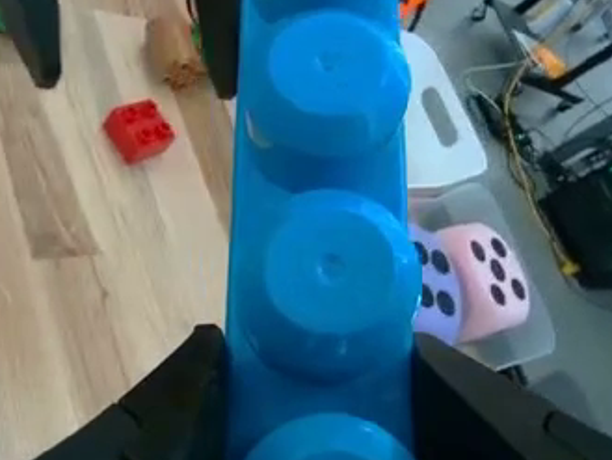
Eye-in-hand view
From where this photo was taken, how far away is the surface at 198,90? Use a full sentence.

Relative to the camera, the surface at 198,90 sits at a depth of 456 mm.

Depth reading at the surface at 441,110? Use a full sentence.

The surface at 441,110 is at a depth of 548 mm.

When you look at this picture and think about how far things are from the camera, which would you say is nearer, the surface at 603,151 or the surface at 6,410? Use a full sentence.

Of the surface at 603,151 and the surface at 6,410, the camera is closer to the surface at 6,410.

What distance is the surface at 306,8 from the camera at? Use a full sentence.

The camera's distance to the surface at 306,8 comes out to 111 mm.

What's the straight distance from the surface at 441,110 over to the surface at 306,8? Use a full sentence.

The real-world distance between the surface at 441,110 and the surface at 306,8 is approximately 457 mm.

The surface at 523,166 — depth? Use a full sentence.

The surface at 523,166 lies at roughly 3018 mm from the camera.

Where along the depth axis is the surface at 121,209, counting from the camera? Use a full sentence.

In camera coordinates, the surface at 121,209 has a depth of 364 mm.

